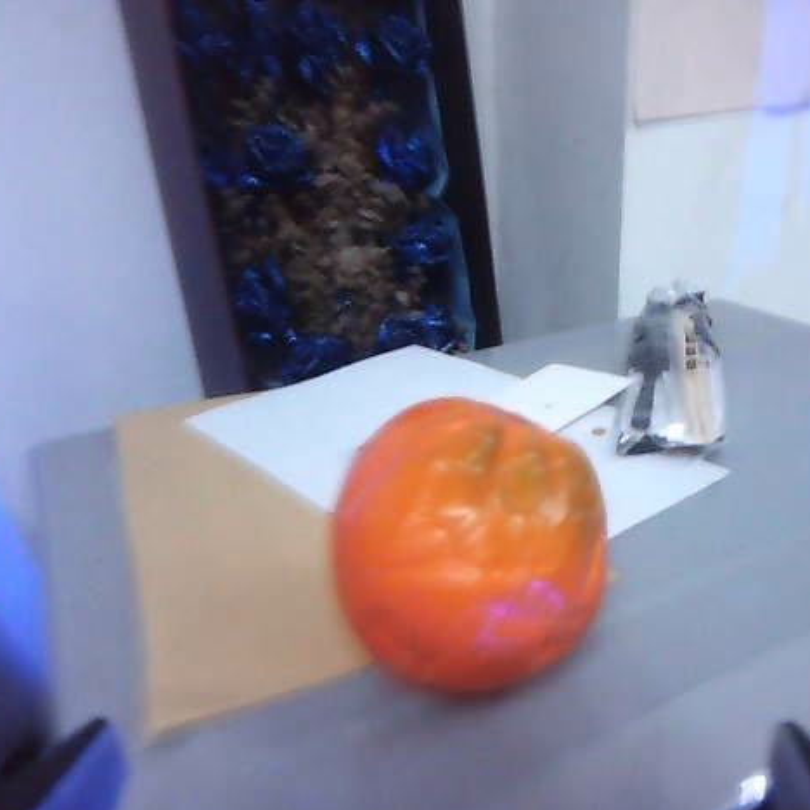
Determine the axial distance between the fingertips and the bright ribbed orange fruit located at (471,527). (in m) about 0.082 m
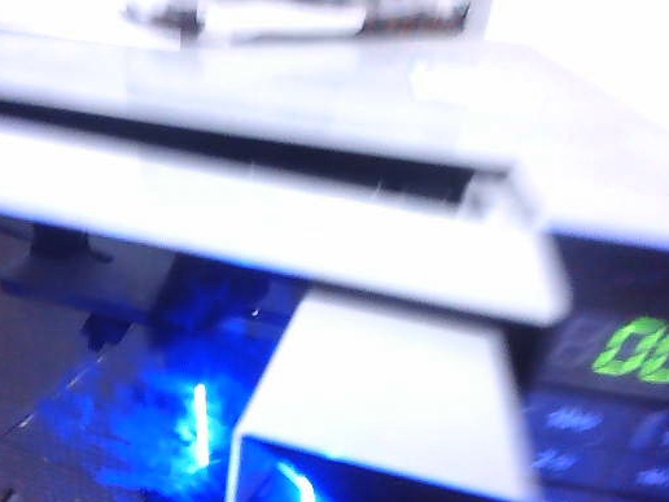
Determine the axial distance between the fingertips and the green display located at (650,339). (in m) about 0.050 m
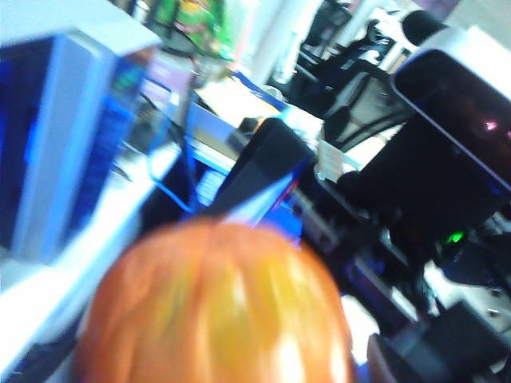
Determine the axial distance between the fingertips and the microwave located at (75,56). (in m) about 0.191 m
